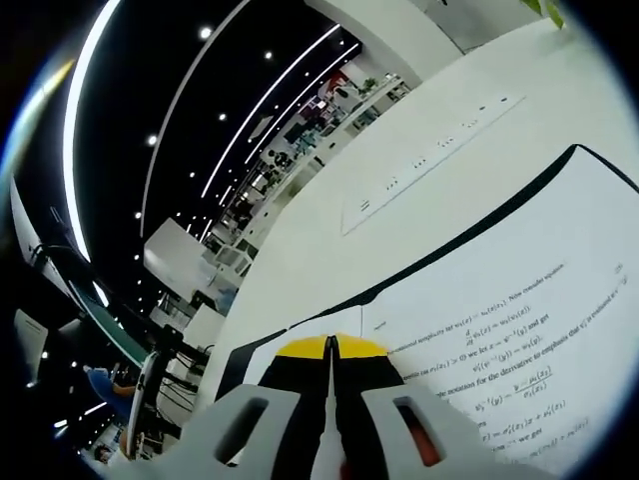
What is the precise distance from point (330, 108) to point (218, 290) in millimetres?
4621

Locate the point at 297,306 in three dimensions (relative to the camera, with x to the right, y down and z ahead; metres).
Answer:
(-0.036, 0.074, 0.245)

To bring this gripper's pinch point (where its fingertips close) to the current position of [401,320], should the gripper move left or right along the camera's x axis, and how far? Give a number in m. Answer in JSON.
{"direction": "right", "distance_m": 0.040}

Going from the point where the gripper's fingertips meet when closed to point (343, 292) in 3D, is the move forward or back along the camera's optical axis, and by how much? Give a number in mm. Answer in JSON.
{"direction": "forward", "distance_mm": 66}

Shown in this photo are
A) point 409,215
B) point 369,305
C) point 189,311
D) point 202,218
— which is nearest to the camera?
point 369,305

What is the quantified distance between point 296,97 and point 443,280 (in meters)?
6.776

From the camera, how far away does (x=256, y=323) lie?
1.047 feet

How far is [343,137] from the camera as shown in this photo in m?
1.886

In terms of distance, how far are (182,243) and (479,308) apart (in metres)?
4.973

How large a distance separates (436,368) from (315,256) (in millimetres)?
237

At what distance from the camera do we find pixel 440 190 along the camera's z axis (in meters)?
0.168

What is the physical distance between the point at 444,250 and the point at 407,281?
33mm

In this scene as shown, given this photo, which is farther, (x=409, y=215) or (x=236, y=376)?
(x=236, y=376)

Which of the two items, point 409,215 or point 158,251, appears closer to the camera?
point 409,215

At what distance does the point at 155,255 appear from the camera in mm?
3308

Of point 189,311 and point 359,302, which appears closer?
point 359,302

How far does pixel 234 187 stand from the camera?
5.175m

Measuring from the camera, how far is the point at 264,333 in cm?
27.0

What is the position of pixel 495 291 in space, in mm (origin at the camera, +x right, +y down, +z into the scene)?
(80, 22, 75)

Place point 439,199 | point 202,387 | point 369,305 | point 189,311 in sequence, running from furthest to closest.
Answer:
point 189,311, point 202,387, point 439,199, point 369,305

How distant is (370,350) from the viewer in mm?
87

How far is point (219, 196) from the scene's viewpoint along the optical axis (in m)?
5.047

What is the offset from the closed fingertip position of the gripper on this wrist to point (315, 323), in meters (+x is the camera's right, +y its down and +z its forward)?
(-0.015, 0.012, 0.062)

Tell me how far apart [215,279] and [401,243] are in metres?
4.139

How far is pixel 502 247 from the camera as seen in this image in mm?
83

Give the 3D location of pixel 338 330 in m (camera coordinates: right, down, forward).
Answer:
(0.009, 0.064, 0.149)

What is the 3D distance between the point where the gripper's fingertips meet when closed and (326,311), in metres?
0.066
